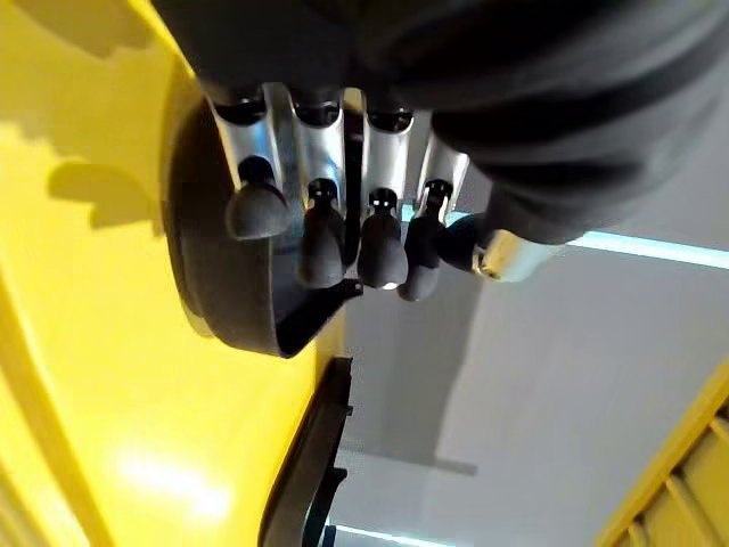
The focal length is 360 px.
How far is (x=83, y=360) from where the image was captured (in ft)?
0.447

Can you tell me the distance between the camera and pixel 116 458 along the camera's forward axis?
162 millimetres

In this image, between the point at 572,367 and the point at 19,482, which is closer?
the point at 19,482

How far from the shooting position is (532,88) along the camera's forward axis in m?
0.047

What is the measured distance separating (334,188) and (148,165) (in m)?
0.084

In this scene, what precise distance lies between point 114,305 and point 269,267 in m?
0.063

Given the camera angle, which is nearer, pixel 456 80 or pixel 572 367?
pixel 456 80

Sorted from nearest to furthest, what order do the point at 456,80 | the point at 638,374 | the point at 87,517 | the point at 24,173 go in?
the point at 456,80 < the point at 24,173 < the point at 87,517 < the point at 638,374

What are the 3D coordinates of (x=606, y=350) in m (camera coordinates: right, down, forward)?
(0.513, 0.123, 0.785)

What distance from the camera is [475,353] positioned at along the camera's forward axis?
2.703ft

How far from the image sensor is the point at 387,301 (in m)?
0.799

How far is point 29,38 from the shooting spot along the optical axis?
0.096 metres

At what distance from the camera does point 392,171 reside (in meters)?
0.124

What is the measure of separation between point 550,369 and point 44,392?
878mm

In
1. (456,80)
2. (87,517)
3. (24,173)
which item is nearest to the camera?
(456,80)

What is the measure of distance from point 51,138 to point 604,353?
93.0 centimetres

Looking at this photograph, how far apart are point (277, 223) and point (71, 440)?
0.119 meters

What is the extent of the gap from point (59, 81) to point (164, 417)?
154 mm

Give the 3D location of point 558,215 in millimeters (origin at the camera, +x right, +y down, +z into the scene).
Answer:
(36, -15, 70)

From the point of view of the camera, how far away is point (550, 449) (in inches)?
35.74

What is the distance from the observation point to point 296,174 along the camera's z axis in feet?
0.429

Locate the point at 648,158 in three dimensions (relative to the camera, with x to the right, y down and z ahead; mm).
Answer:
(39, -19, 51)
